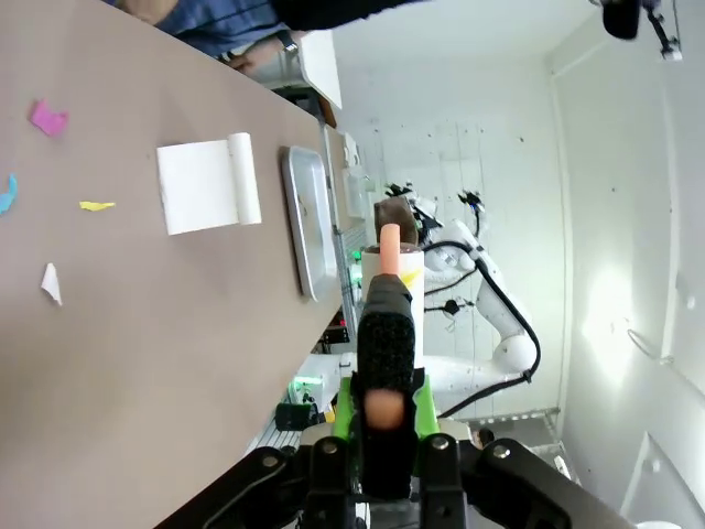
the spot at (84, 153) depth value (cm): 29.6
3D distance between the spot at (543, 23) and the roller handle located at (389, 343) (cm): 353.6
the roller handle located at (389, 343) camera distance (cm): 11.4
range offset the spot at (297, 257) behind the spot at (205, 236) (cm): 35.1
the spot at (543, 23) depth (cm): 256.6
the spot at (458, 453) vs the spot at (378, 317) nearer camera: spot at (458, 453)
